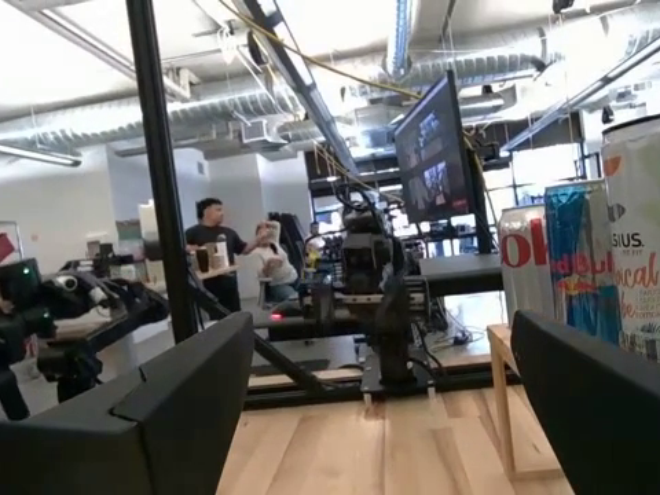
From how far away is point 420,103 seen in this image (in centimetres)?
134.4

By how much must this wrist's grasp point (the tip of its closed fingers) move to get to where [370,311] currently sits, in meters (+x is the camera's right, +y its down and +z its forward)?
(0.042, 0.069, 0.506)

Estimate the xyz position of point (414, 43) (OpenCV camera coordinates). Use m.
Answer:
(0.796, -1.914, 4.141)

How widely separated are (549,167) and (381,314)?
4.752 metres

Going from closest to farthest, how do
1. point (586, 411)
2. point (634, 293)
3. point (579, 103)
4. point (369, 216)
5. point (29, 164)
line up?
1. point (586, 411)
2. point (634, 293)
3. point (369, 216)
4. point (579, 103)
5. point (29, 164)

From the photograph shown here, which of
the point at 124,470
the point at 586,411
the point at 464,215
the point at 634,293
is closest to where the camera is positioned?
the point at 124,470

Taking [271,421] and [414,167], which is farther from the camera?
[414,167]

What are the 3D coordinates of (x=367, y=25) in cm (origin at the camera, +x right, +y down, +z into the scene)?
(33.3, -194.0, 387.2)

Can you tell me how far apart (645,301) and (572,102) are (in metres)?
5.203

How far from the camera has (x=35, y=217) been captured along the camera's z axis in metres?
5.068

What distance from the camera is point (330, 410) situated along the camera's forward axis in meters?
0.733

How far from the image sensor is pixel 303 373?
777 millimetres

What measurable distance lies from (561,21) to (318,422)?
4494 millimetres

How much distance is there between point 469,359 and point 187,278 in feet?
1.795

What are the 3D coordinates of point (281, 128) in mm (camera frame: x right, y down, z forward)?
(-578, -1419, 5345)

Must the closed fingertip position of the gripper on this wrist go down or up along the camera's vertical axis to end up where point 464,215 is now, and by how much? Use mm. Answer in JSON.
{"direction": "up", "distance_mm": 105}

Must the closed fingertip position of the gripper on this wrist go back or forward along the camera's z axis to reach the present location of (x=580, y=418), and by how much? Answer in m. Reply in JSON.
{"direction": "back", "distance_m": 0.030}

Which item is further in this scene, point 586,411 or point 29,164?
point 29,164

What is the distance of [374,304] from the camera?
2.015 ft

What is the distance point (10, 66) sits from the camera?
12.607 feet

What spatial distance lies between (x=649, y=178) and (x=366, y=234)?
0.431 metres

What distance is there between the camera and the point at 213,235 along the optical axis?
3.583 m

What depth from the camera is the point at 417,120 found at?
1400 mm

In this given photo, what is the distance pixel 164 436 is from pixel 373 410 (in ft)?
2.267

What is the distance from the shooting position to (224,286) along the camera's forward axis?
11.085 ft

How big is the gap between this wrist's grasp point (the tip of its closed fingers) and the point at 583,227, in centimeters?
23.7

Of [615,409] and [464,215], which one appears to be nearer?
[615,409]
